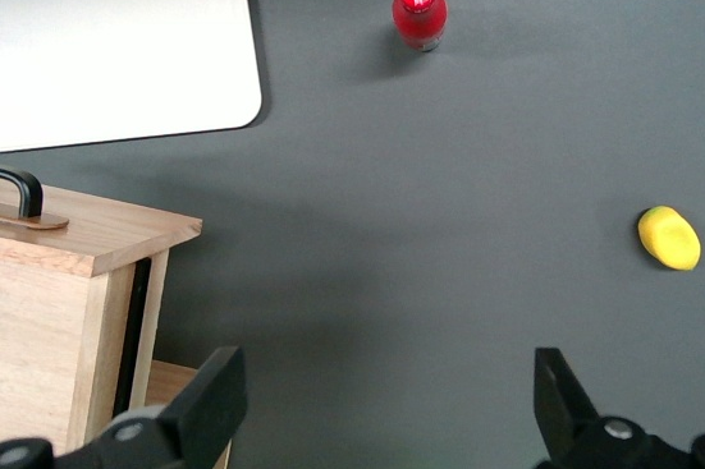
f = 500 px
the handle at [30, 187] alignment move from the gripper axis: Left by 267 millimetres; up by 29 millimetres.
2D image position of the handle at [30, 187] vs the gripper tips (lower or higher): Higher.
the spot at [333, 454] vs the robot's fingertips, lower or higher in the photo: Lower.
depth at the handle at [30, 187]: 349 millimetres.
